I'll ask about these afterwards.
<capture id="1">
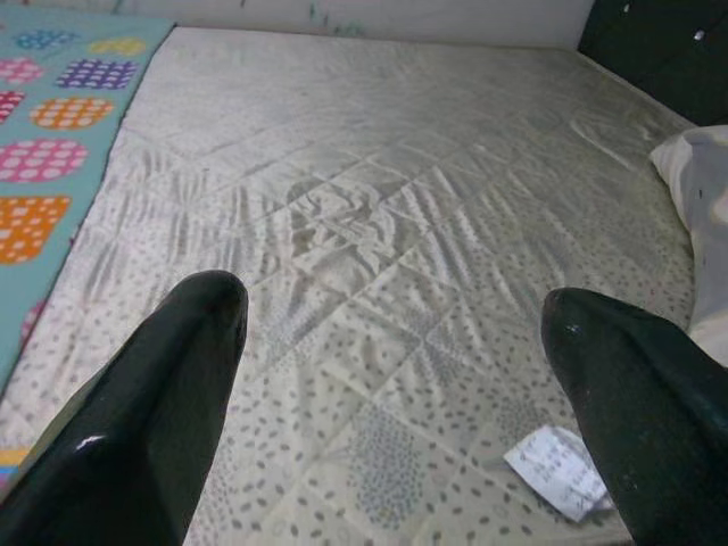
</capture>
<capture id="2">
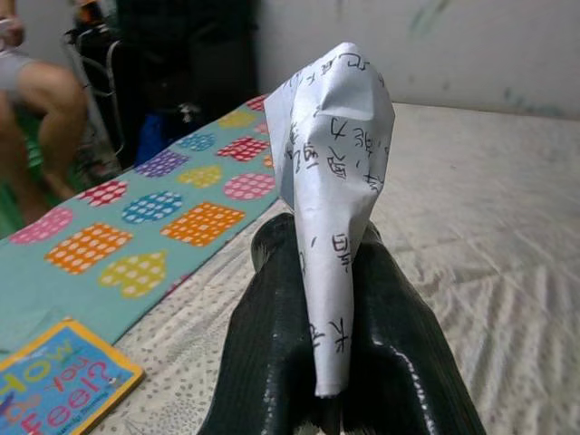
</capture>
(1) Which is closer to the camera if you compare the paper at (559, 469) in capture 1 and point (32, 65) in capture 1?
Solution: I'd say the paper at (559, 469) in capture 1.
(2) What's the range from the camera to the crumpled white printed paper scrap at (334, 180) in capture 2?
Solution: It's 0.07 meters away.
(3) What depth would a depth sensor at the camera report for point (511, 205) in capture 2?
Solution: It's 0.76 meters away.
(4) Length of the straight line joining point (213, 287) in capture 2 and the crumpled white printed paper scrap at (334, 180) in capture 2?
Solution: That's roughly 0.59 meters.
